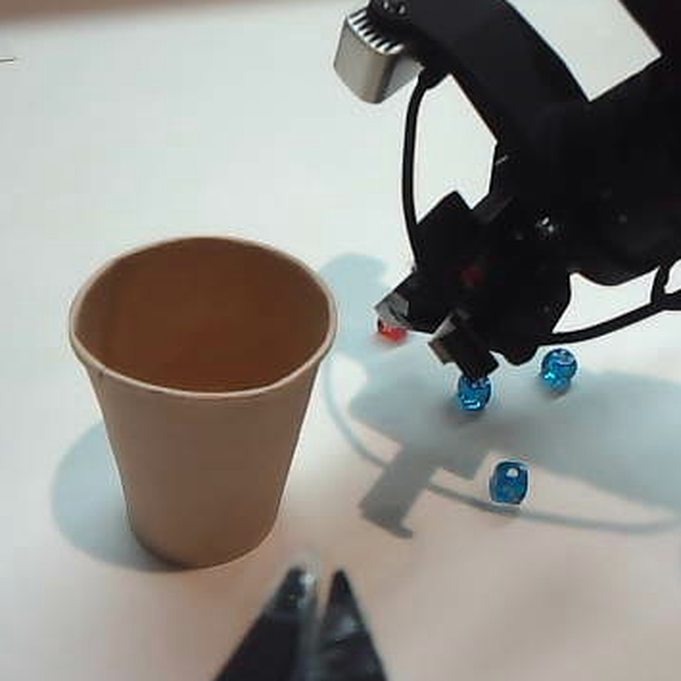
To bring the tool in line with the cup at pixel (204, 332), nudge it left.
Moving straight along its axis, the tool tip reaches the level of the cup at pixel (204, 332) after 187 millimetres.
